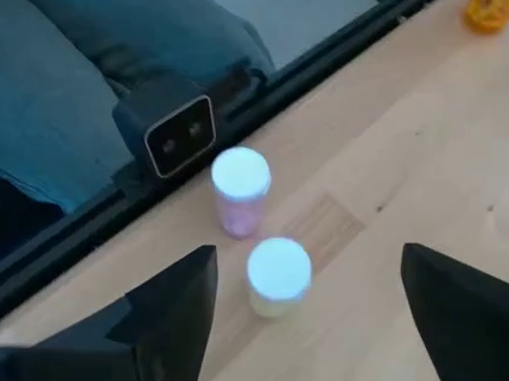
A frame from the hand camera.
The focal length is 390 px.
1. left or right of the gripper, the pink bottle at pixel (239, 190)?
left
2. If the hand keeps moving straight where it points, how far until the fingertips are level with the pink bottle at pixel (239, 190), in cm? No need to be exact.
7 cm
